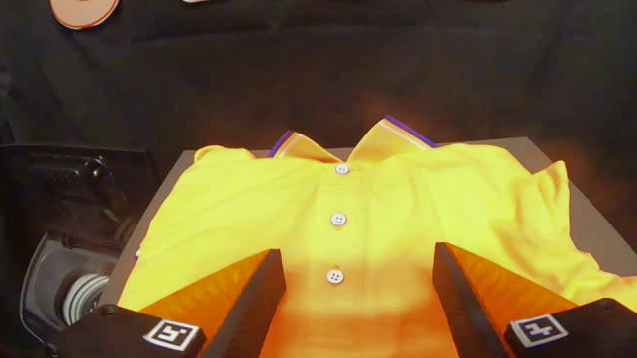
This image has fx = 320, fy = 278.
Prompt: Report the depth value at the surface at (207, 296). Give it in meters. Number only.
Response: 0.114

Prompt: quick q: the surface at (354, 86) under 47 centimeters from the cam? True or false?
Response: false

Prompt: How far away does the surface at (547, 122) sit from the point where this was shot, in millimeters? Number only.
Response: 676

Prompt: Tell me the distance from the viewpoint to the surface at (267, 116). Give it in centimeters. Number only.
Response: 67.7

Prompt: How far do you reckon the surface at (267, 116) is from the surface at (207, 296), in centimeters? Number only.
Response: 60.3

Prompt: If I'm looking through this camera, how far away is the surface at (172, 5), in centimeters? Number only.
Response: 50.5

